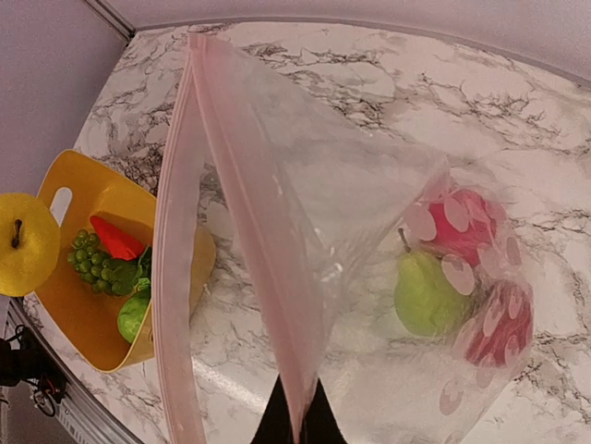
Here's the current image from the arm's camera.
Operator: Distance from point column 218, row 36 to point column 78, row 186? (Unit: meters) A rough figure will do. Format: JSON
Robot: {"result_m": 0.36}
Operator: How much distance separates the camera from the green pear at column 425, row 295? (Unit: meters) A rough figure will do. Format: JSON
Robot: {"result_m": 0.27}
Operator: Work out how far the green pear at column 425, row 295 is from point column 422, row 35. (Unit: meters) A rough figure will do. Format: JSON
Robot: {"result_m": 0.35}
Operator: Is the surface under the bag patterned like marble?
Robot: Yes, the surface has a marble-like pattern.
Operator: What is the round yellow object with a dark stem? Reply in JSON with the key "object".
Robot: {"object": "apple"}
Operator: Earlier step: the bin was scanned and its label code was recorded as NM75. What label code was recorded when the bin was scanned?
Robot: The label code recorded for the bin was NM75.
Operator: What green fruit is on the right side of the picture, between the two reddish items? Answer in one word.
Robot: Pear
